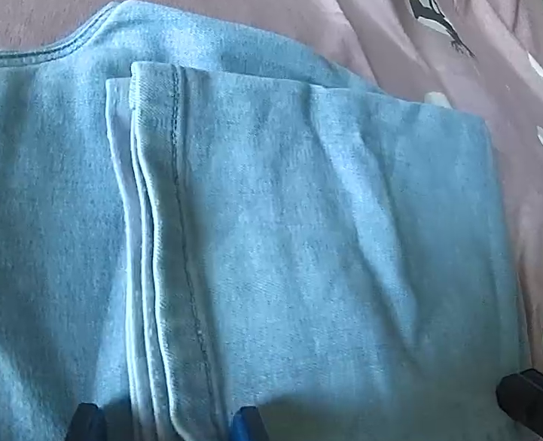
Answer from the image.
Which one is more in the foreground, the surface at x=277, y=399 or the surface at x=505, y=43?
surface at x=277, y=399
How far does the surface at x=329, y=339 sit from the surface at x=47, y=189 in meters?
0.10
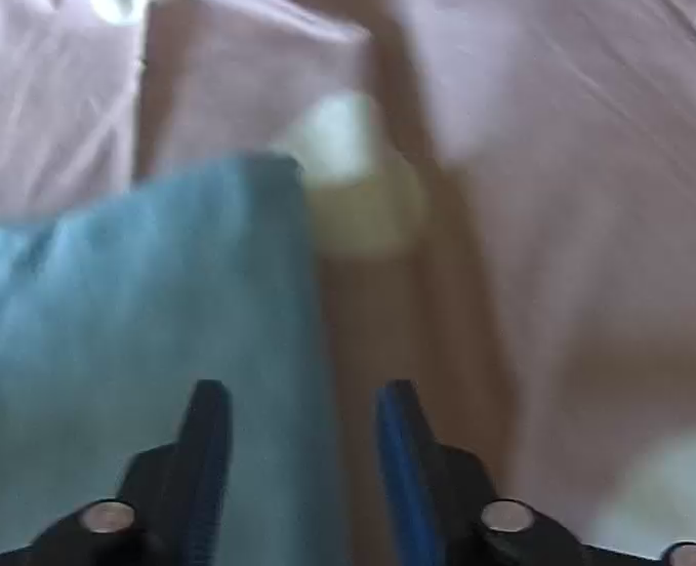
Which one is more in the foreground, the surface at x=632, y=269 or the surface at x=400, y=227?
surface at x=632, y=269
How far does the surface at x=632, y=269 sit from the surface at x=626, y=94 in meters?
0.07
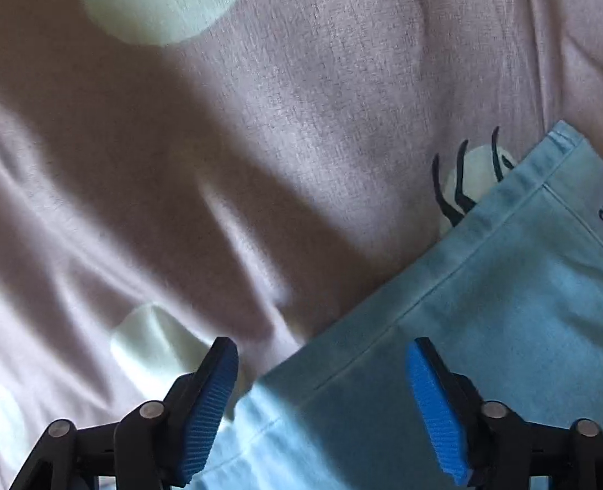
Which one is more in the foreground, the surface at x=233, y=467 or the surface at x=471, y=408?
surface at x=471, y=408
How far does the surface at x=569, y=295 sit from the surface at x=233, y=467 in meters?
0.17
